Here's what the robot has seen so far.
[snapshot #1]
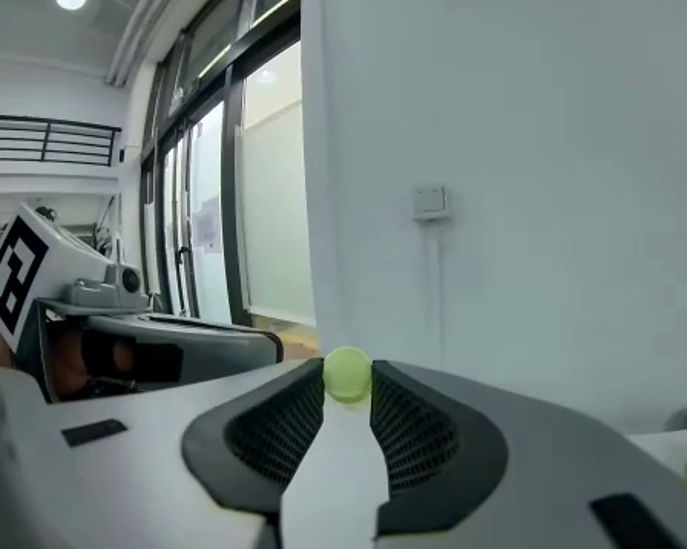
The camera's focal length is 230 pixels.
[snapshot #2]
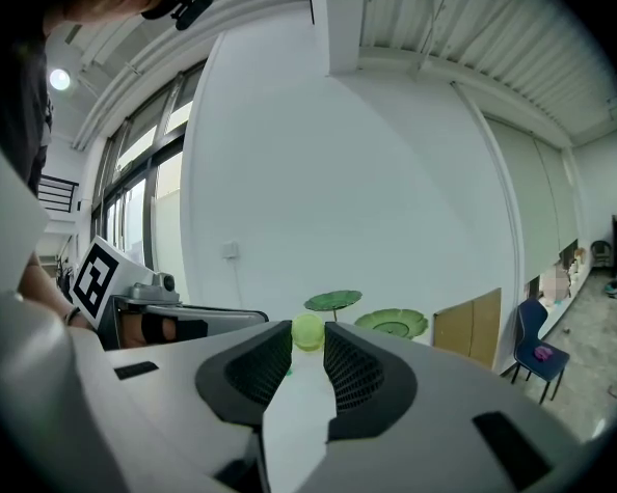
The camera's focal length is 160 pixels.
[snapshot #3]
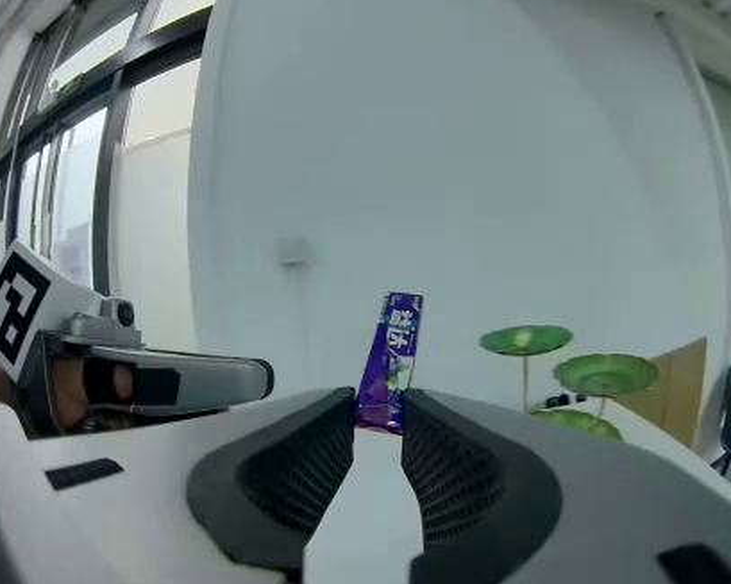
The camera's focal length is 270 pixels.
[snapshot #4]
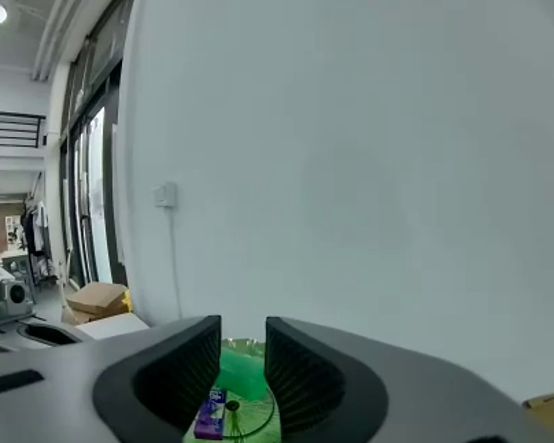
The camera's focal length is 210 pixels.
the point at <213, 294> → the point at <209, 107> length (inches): 23
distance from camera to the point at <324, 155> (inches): 17
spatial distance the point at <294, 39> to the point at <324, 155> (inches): 12
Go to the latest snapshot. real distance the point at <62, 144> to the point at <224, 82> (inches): 170
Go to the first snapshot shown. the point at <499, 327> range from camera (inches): 19
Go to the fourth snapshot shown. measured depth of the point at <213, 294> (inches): 24
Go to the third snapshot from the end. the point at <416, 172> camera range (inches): 29
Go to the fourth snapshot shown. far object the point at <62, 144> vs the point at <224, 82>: point at <62, 144>
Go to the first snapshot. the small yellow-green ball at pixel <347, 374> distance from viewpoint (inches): 4
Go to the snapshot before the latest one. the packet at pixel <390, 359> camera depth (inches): 5
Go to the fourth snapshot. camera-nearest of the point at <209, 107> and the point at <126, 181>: point at <209, 107>
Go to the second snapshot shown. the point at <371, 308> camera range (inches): 30
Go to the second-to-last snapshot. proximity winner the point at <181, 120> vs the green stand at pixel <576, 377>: green stand at pixel <576, 377>
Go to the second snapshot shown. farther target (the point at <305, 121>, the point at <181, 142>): point at <181, 142>
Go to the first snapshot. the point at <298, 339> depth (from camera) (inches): 55
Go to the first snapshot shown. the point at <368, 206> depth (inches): 24
